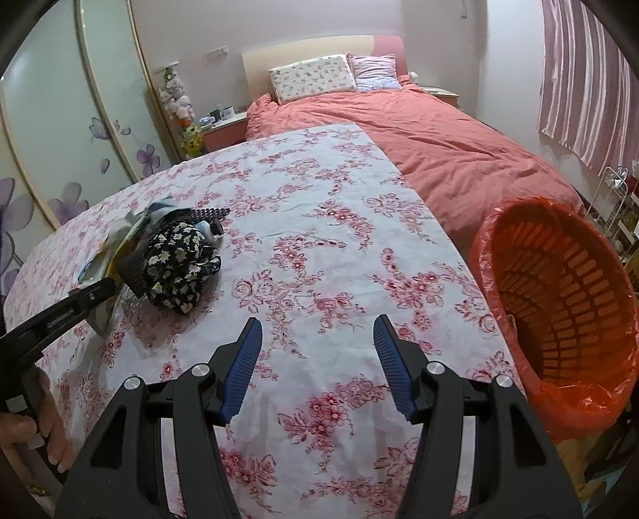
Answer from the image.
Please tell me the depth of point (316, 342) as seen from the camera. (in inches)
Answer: Point (316, 342) is at a depth of 5.9 inches.
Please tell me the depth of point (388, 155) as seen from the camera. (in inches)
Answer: Point (388, 155) is at a depth of 33.6 inches.
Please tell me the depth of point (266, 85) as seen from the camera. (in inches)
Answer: Point (266, 85) is at a depth of 67.2 inches.
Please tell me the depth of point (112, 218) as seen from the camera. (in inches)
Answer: Point (112, 218) is at a depth of 12.8 inches.
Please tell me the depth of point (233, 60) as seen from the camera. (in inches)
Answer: Point (233, 60) is at a depth of 60.3 inches.
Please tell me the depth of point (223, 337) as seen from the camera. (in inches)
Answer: Point (223, 337) is at a depth of 6.2 inches.
